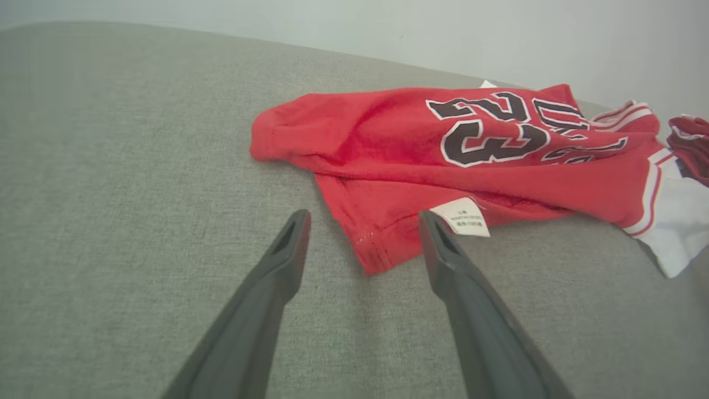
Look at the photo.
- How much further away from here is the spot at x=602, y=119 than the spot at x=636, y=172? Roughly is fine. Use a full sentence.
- Depth-wise, the spot at x=602, y=119 exceeds the spot at x=636, y=172 by 46 millimeters.
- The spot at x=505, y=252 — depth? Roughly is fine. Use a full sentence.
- The camera is separated from the spot at x=505, y=252 by 186 millimeters.
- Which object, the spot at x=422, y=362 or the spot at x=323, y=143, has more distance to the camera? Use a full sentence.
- As for the spot at x=422, y=362 and the spot at x=323, y=143, the farther away is the spot at x=323, y=143.
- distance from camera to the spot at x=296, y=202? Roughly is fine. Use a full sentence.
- The picture puts the spot at x=296, y=202 at a depth of 170 millimeters.
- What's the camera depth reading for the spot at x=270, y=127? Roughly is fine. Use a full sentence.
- Along the camera's viewing axis, the spot at x=270, y=127 is 171 millimeters out.
